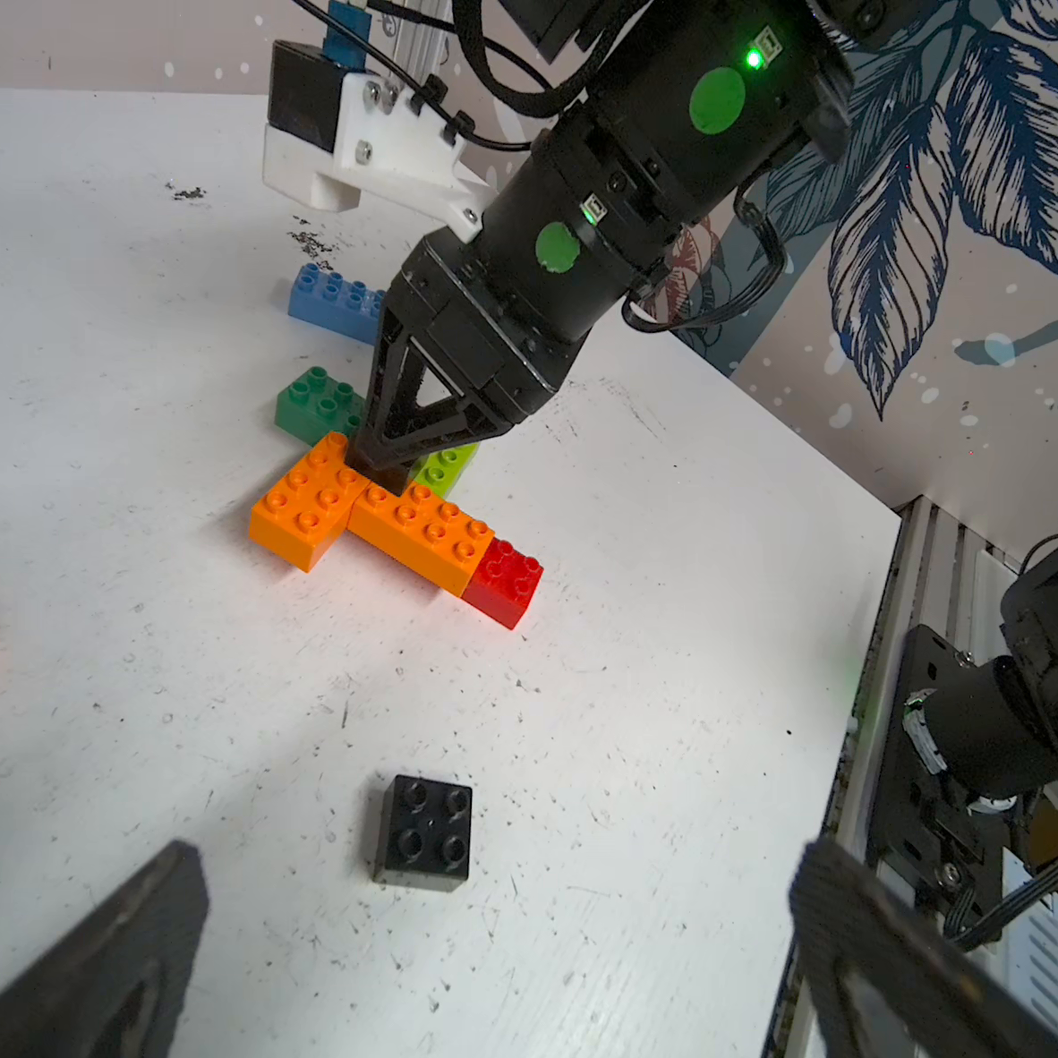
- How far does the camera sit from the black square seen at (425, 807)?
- Roughly 0.228 m.
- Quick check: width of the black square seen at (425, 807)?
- Something like 0.033 m.
